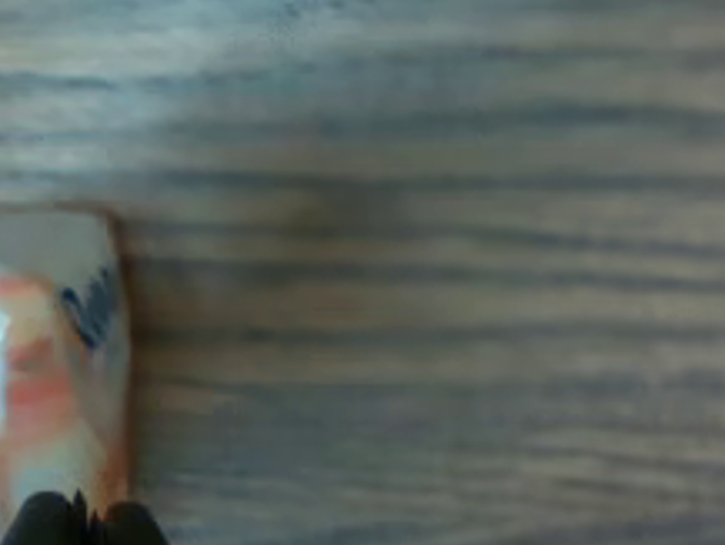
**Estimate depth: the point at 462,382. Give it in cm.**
The depth is 16.2 centimetres.

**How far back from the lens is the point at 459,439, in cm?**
It's about 16.3 centimetres away.

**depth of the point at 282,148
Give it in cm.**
I'd say 15.5 centimetres.

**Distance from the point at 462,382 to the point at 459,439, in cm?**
That's roughly 0.8 centimetres.

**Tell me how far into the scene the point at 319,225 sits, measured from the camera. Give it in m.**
Around 0.157 metres.

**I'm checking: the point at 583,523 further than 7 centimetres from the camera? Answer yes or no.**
Yes

